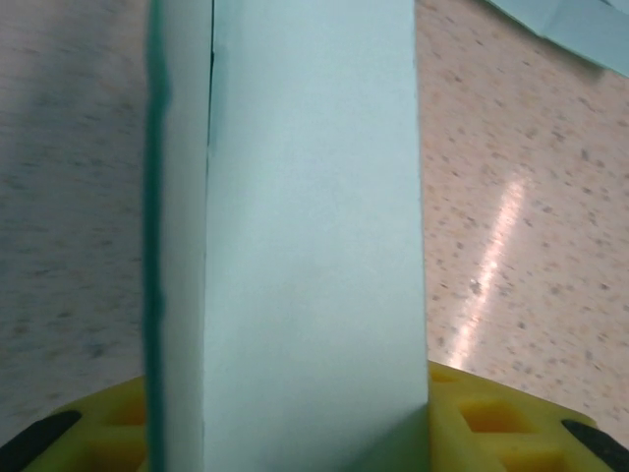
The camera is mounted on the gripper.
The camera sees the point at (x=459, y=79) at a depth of 18.4 cm.
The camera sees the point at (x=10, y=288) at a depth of 16.6 cm.
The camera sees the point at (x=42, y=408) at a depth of 16.4 cm.
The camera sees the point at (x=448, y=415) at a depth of 6.2 cm.
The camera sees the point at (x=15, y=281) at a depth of 16.7 cm.
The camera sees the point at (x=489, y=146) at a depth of 18.3 cm.
